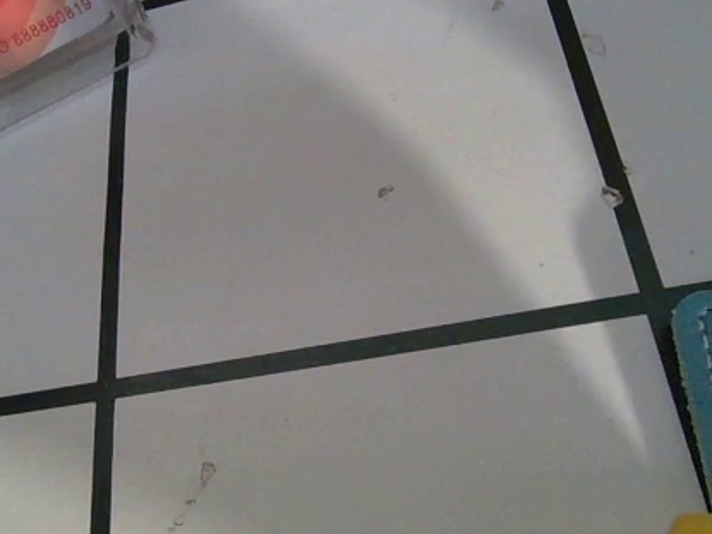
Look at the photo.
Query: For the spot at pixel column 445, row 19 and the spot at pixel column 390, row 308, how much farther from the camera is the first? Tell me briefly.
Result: Close to 1.1 inches.
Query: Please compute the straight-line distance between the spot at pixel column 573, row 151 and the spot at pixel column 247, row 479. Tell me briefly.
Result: I'd say 3.3 inches.
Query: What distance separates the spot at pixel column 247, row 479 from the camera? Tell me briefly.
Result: It's roughly 4.5 inches from the lens.
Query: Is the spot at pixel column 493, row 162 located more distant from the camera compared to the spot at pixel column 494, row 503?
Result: Yep.
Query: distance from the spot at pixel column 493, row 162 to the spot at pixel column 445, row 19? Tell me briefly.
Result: It's about 1.5 inches.
